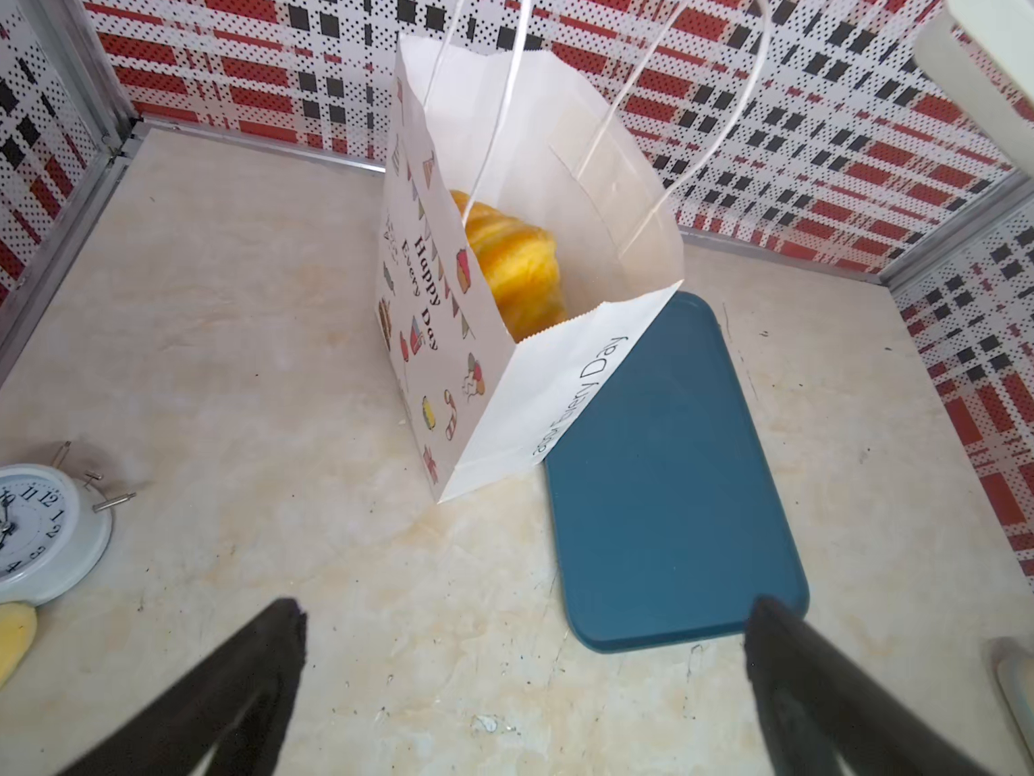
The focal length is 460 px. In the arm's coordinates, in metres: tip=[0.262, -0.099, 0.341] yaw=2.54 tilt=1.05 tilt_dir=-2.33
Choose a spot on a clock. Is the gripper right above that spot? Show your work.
Clock: pixel (7, 533)
Where the gripper would land: (411, 665)
Error right in the image ≈ -0.275 m
Error up in the image ≈ 0.071 m
Image right, in the arm's axes = (cos(yaw), sin(yaw)) = (cos(2.54), sin(2.54)) = (-0.824, 0.566)
Image up, in the arm's axes = (-sin(yaw), cos(yaw)) = (-0.566, -0.824)
Move = error right · image right + error up · image up = -0.275 · (-0.824, 0.566) + 0.071 · (-0.566, -0.824) = (0.186, -0.214) m
New position = tip + move = (0.262, -0.099) + (0.186, -0.214) = (0.448, -0.313) m
Length of the move = √(0.186² + (-0.214)²) = 0.284 m
Lined up (within 0.02 m)? 0.284 ≥ 0.02, so no
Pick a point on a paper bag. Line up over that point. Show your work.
Paper bag: pixel (483, 400)
Where the gripper would land: (411, 665)
Error right in the image ≈ 0.010 m
Error up in the image ≈ 0.112 m
Image right, in the arm's axes = (cos(yaw), sin(yaw)) = (cos(2.54), sin(2.54)) = (-0.824, 0.566)
Image up, in the arm's axes = (-sin(yaw), cos(yaw)) = (-0.566, -0.824)
Move = error right · image right + error up · image up = 0.010 · (-0.824, 0.566) + 0.112 · (-0.566, -0.824) = (-0.072, -0.087) m
New position = tip + move = (0.262, -0.099) + (-0.072, -0.087) = (0.190, -0.186) m
Length of the move = √((-0.072)² + (-0.087)²) = 0.113 m
Lined up before moving (within 0.02 m)? 0.113 ≥ 0.02, so no
